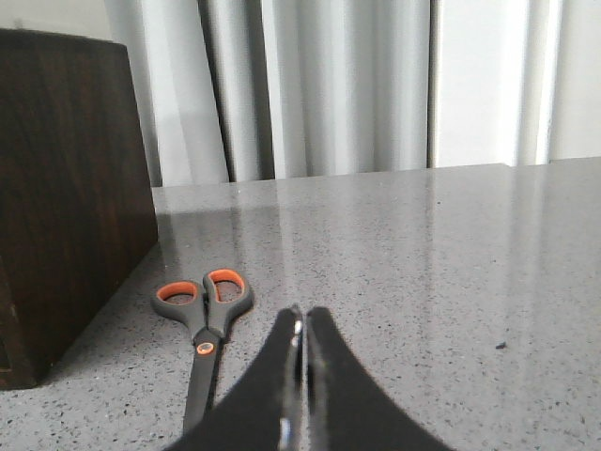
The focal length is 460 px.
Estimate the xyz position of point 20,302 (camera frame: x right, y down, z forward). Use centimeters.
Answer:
(-16.6, 5.1, 27.2)

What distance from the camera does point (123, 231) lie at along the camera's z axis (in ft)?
1.379

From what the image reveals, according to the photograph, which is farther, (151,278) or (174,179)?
(174,179)

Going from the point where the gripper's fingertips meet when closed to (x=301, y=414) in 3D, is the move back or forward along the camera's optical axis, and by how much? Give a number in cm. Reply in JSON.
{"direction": "back", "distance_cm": 2.2}

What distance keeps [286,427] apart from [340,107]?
0.697 meters

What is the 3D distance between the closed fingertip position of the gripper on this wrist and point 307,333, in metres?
0.021

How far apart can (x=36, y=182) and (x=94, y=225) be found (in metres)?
0.079

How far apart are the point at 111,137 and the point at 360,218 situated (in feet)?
0.952

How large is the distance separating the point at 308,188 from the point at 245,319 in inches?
15.04

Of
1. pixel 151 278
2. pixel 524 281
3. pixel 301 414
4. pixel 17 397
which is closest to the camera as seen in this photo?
pixel 301 414

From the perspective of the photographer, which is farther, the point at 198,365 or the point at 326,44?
the point at 326,44

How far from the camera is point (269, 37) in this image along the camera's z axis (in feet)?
2.242

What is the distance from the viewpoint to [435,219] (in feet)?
1.757

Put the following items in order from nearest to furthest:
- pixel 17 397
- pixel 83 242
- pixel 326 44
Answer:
pixel 17 397 → pixel 83 242 → pixel 326 44

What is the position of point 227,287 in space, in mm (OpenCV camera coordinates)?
(-66, 62, 398)

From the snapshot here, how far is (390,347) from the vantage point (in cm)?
30.2

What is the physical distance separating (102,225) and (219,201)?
11.37 inches

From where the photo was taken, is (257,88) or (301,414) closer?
(301,414)

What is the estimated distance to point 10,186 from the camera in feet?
0.879

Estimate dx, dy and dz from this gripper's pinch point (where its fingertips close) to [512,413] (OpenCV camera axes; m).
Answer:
(0.107, 0.071, 0.123)

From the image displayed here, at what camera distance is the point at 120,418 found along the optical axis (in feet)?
0.836

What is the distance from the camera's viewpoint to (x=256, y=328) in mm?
334

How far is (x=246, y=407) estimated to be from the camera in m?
0.071

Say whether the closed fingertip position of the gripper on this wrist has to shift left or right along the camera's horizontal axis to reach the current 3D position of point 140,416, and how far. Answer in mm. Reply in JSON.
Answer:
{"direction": "left", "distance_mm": 91}

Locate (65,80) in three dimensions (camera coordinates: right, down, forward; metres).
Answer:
(-0.171, -0.097, 0.333)

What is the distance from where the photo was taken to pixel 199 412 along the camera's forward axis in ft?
0.814

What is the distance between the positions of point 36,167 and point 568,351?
35.2 cm
